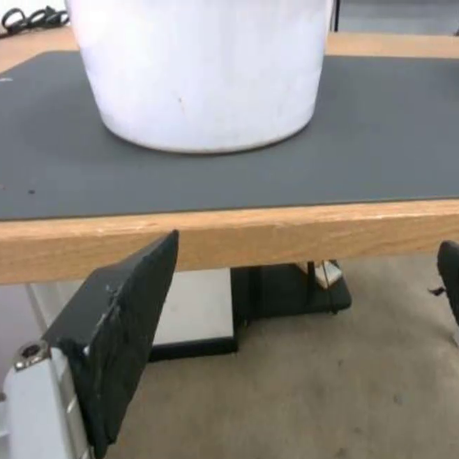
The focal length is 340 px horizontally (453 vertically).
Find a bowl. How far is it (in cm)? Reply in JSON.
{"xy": [201, 70], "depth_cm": 21.9}
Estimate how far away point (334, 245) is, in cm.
21.8
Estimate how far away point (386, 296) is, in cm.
136.3
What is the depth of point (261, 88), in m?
0.24
